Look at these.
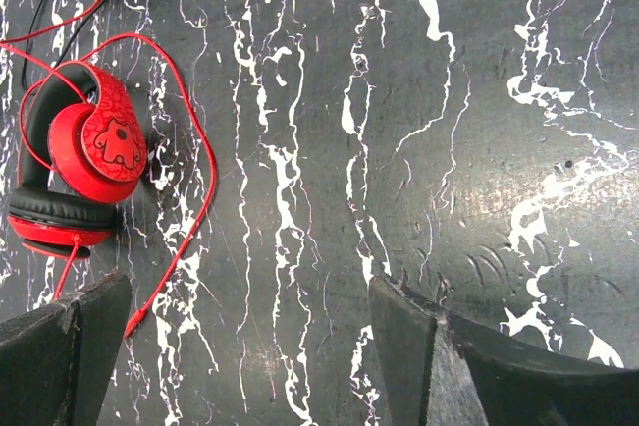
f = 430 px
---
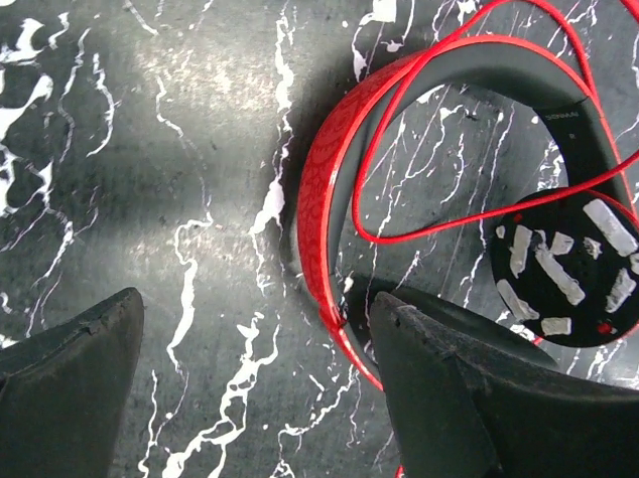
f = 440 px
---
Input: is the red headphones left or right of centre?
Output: right
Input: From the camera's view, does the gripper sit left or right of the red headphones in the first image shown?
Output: right
